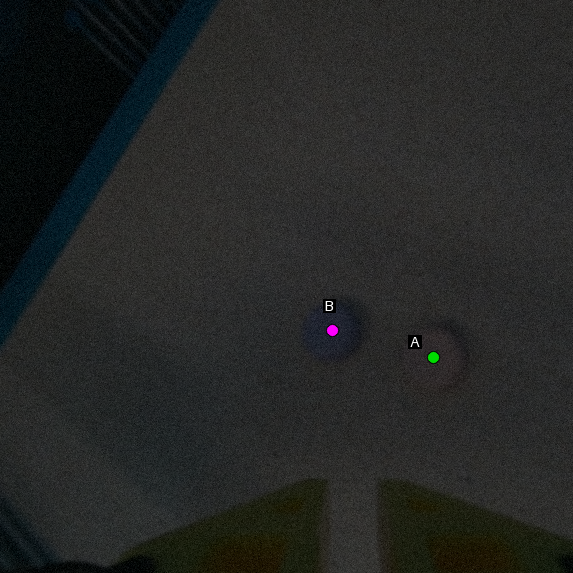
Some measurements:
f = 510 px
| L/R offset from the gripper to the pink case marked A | Right: 0.062 m |
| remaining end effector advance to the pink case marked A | 0.250 m |
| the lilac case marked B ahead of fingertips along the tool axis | 0.292 m |
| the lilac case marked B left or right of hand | Left |
